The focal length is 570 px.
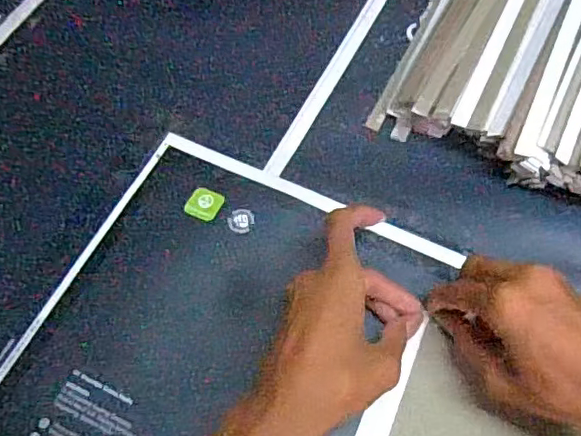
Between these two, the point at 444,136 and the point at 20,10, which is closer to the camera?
the point at 444,136

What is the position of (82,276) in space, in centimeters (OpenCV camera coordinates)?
(-14.8, 4.2, 42.2)

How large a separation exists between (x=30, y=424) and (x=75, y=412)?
0.028 m

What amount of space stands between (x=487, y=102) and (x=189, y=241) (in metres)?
0.249

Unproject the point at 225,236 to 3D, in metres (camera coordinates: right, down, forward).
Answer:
(-0.047, 0.014, 0.428)

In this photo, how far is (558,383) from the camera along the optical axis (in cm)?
28.3

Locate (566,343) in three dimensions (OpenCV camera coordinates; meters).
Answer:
(0.147, 0.067, 0.287)

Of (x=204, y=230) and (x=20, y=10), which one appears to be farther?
(x=20, y=10)

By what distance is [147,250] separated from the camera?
1.405ft

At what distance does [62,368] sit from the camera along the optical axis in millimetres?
393

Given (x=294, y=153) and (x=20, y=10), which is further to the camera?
(x=20, y=10)

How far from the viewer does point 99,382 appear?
1.273ft

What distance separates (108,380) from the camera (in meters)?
0.389

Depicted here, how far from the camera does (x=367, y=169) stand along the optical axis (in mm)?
454

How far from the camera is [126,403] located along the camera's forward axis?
38.2 centimetres

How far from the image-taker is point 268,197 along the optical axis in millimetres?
435

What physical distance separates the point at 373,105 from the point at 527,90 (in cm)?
12.2

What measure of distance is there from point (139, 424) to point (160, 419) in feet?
0.043

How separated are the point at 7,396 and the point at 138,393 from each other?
3.30 inches

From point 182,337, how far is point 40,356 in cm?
9.4

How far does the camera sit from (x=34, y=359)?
39.7 cm
